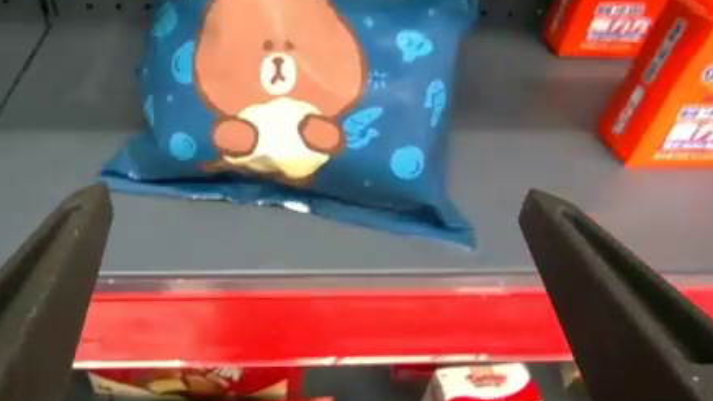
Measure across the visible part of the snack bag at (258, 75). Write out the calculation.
Real span ≈ 14.6 cm
Edge pixels: (140, 70), (451, 84)
Span in the image = sqrt((451 - 140)^2 + (84 - 70)^2) = 311 px
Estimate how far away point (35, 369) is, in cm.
8.4
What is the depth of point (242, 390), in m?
0.55
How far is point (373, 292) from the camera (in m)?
0.24
